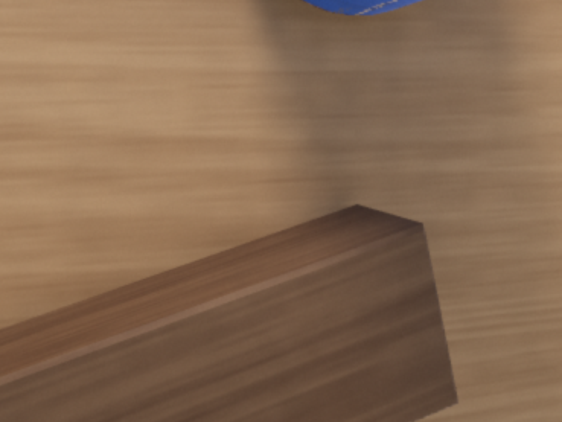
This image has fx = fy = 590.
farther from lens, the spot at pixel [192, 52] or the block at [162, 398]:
spot at pixel [192, 52]
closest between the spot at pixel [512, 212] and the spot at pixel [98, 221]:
spot at pixel [98, 221]
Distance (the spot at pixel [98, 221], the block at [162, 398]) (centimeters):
4.8
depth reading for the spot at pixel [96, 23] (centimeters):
13.5
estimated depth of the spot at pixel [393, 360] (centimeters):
13.5
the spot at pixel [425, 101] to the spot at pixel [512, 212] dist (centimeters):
4.4
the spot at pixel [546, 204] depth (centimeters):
18.6
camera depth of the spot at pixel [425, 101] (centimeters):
16.7
